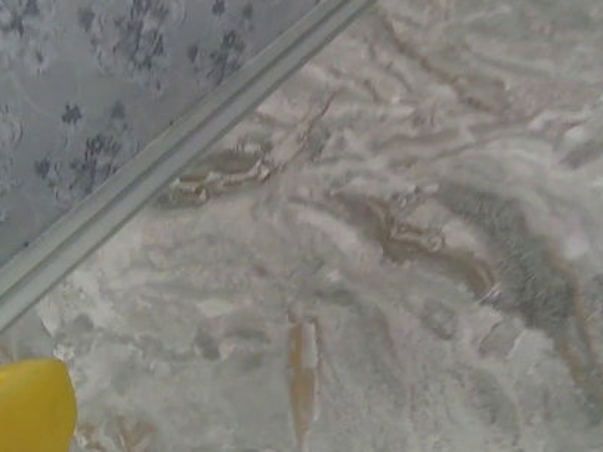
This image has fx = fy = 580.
Query: Would the spot at pixel <278, 433> be farther from the viewpoint than the spot at pixel <594, 189>? Return JSON.
Result: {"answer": false}
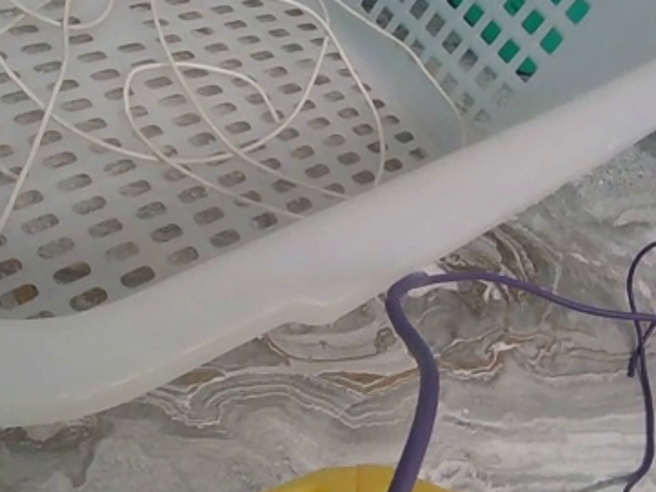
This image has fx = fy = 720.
Query: Would the spot at pixel <209, 353> be farther from the viewpoint than the spot at pixel <77, 460>? Return JSON.
Result: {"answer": false}
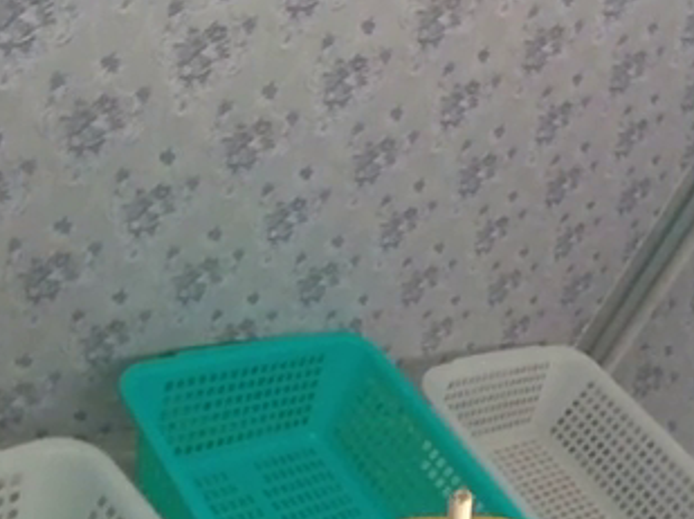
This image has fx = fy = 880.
Query: Would the spot at pixel <259, 131> be farther from the viewpoint than the spot at pixel <169, 14>? Return JSON.
Result: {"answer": true}
